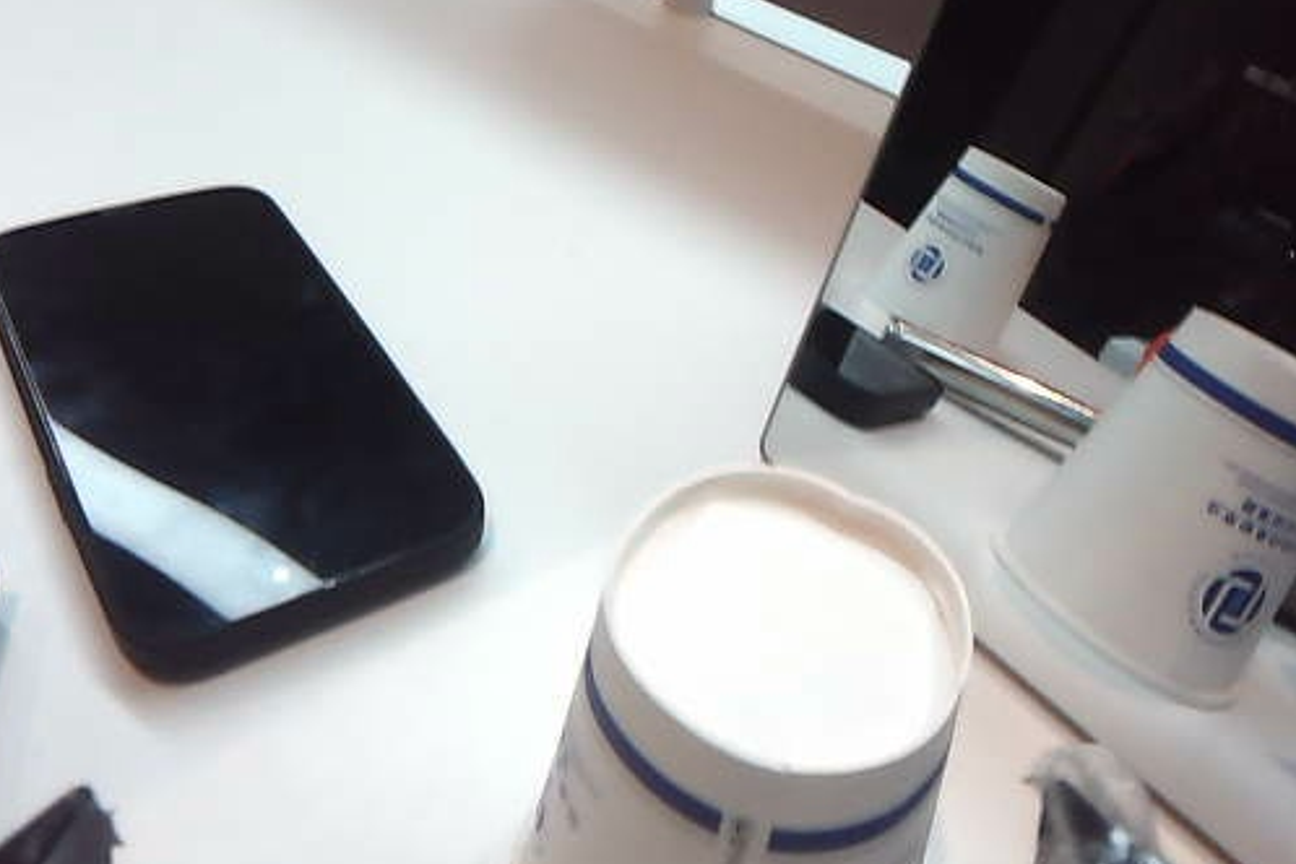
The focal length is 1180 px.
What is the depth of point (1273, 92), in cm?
22.2
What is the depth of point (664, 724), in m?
0.153
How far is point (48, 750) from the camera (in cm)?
22.6
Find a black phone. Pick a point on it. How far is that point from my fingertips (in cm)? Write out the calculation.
Where the fingertips would meet: pixel (581, 797), depth ~ 9.6 cm
Black phone: pixel (222, 407), depth ~ 28.6 cm
Ahead = object depth - fingertip depth = 28.6 - 9.6 = 19.0 cm
Right of the fingertips ~ -10.4 cm
Down from the fingertips ~ -2.0 cm
Distance = sqrt(ahead**2 + right**2 + down**2) = sqrt(19.0**2 + (-10.4)**2 + (-2.0)**2) = 21.8 cm
